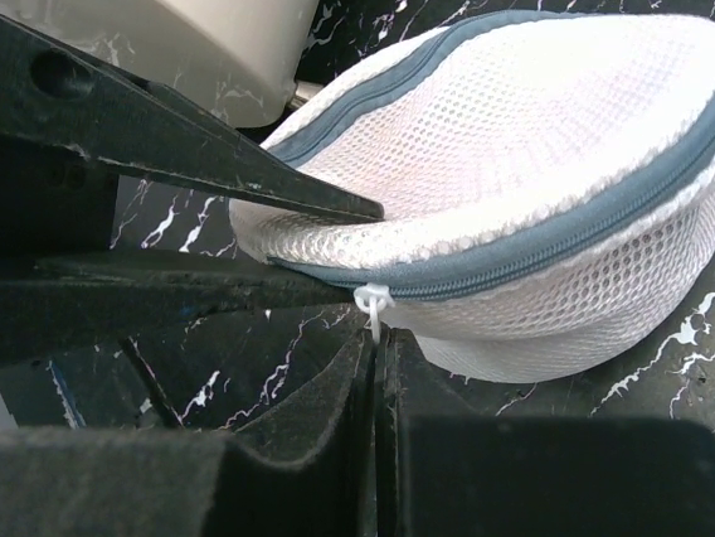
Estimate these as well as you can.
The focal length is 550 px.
How far off is the point at [583, 404] from whoever took this picture?
[a] 24.3 centimetres
[b] 35.1 centimetres
=> [a]
is the point at [219, 144] closer than 24 centimetres to the camera
[a] No
[b] Yes
=> [b]
Depth of the point at [528, 401] from the viewer?
[a] 10.9 centimetres
[b] 25.6 centimetres
[c] 16.7 centimetres
=> [b]
How far does the point at [476, 282] lie from the point of view of this shot?
[a] 25.1 centimetres
[b] 108.9 centimetres
[c] 12.1 centimetres
[d] 52.3 centimetres
=> [c]
The point at [8, 87] vs the point at [358, 478]: how much deeper into the scene is the first?
[a] 3.6 centimetres
[b] 2.5 centimetres
=> [a]
